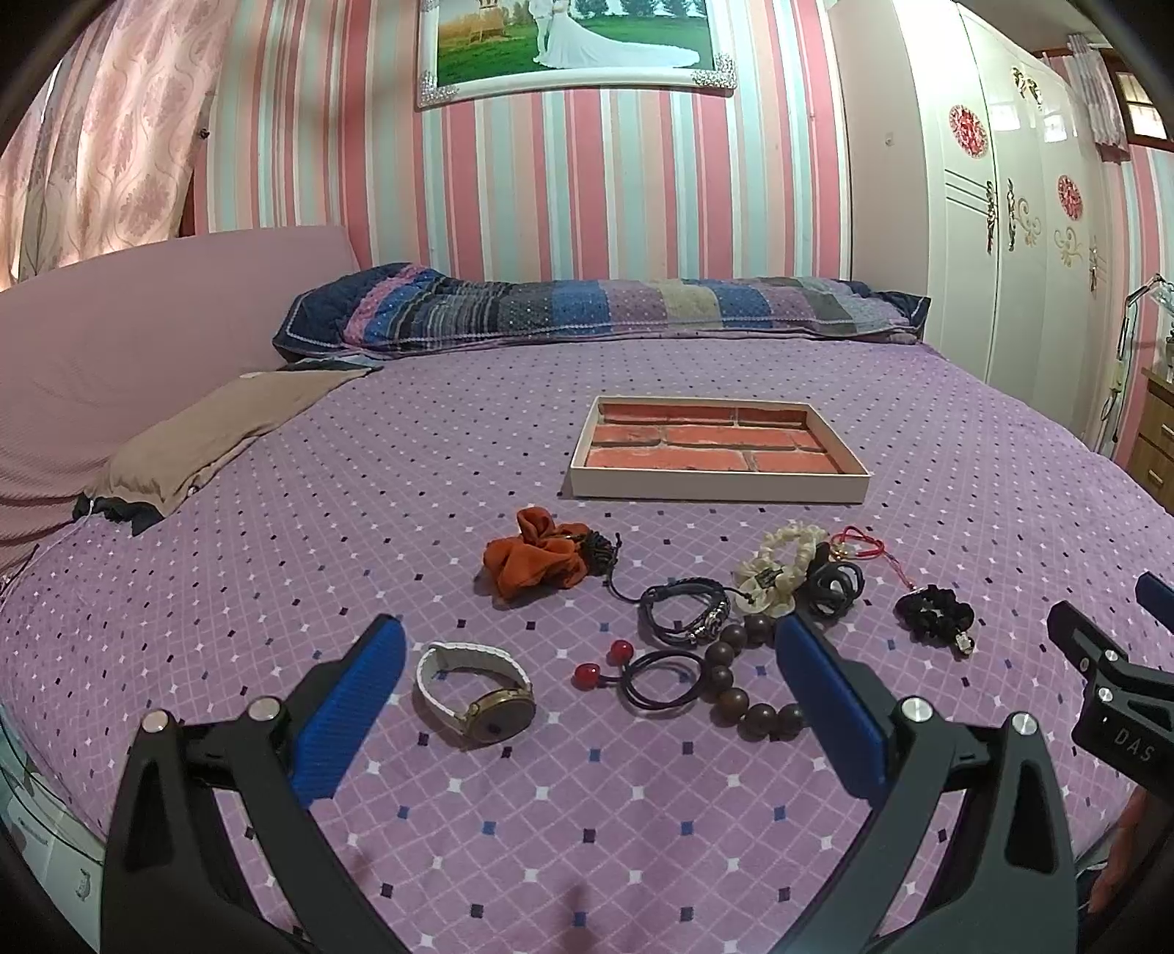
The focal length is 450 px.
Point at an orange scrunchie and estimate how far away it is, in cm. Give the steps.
Location: (544, 555)
Edge pixels: (484, 560), (577, 542)
Apparent size = √((577 - 484)² + (560 - 542)²) = 95 px
Actual size ≈ 7.3 cm
Distance = focal length · actual size / apparent size = 450 · 7.3 / 95 = 34.6 cm
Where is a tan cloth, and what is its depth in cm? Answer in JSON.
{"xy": [271, 395], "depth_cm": 86.5}
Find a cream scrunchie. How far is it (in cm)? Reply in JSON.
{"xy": [776, 597], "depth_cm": 30.8}
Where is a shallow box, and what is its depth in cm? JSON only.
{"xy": [642, 448], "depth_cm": 58.9}
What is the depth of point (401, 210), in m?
1.64
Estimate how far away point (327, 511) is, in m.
0.47
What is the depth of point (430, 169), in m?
1.55
